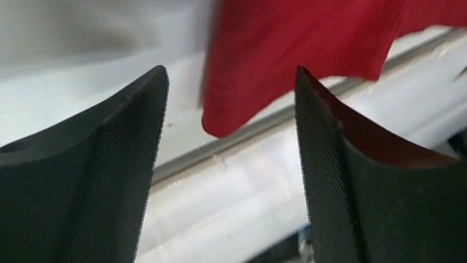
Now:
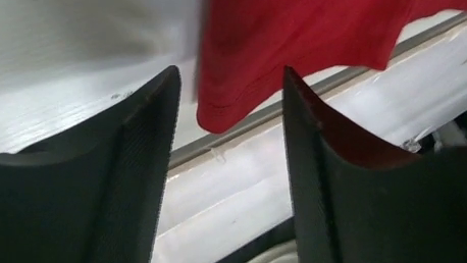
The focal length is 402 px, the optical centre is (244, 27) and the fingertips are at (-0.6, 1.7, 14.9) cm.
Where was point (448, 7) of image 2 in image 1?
[435, 23]
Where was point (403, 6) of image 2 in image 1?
[392, 22]
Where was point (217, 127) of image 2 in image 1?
[222, 131]
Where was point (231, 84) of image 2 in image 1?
[236, 89]
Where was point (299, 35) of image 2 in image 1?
[297, 46]
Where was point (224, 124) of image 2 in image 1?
[229, 129]
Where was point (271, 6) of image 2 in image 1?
[273, 18]
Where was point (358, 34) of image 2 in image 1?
[351, 46]
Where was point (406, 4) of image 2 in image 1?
[395, 20]
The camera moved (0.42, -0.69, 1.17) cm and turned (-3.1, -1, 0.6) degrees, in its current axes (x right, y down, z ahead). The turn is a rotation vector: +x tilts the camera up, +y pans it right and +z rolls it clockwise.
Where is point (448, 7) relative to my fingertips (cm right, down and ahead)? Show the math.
Same point in image 1: (435, 23)
Lens distortion: small
Corrected for the turn = (435, 23) rotated by (3.1, 1, -0.6) degrees = (444, -1)
Parallax in y = -1 - 7 = -8 px, too small to triangulate
Estimated depth: about 26.6 cm
Right of the camera = (x - centre x) * depth / focal length = (448 - 244) * 26.6 / 402 = 13.5 cm
Down from the camera = (y - centre y) * depth / focal length = (7 - 27) * 26.6 / 402 = -1.3 cm
Offset = (right, down, depth) - fingertips = (13.5, -1.3, 26.6) - (-0.6, 1.7, 14.9) = (14.1, -3.0, 11.7) cm
Is that point where the fingertips would close? no
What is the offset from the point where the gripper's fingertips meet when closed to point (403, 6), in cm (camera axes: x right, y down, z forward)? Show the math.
Same point in image 1: (392, 22)
Lens distortion: small
Corrected for the turn = (392, 22) rotated by (3.1, 1, -0.6) degrees = (400, -1)
Parallax in y = -1 - 6 = -7 px, too small to triangulate
Estimated depth: about 20.4 cm
Right of the camera = (x - centre x) * depth / focal length = (403 - 244) * 20.4 / 402 = 8.1 cm
Down from the camera = (y - centre y) * depth / focal length = (6 - 27) * 20.4 / 402 = -1.1 cm
Offset = (right, down, depth) - fingertips = (8.1, -1.1, 20.4) - (-0.6, 1.7, 14.9) = (8.7, -2.8, 5.5) cm
Is that point where the fingertips would close? no
